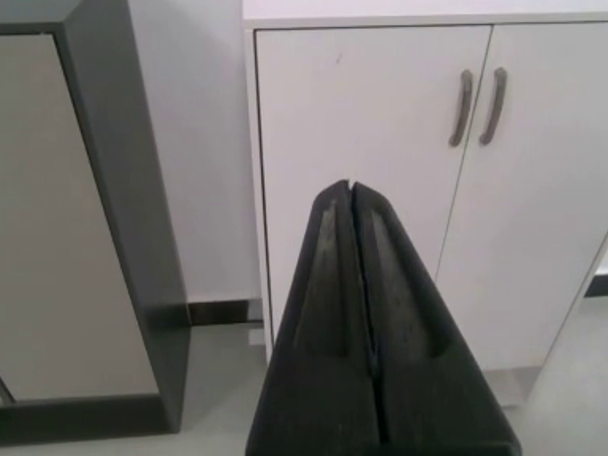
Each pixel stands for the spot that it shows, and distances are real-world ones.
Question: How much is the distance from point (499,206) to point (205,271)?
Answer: About 637 millimetres

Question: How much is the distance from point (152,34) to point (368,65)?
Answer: About 400 millimetres

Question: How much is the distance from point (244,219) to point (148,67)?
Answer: About 337 millimetres

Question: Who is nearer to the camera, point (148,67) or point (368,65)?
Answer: Point (368,65)

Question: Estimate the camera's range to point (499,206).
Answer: About 693 millimetres

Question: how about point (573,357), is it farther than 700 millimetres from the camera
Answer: Yes

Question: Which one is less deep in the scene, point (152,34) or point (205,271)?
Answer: Point (152,34)

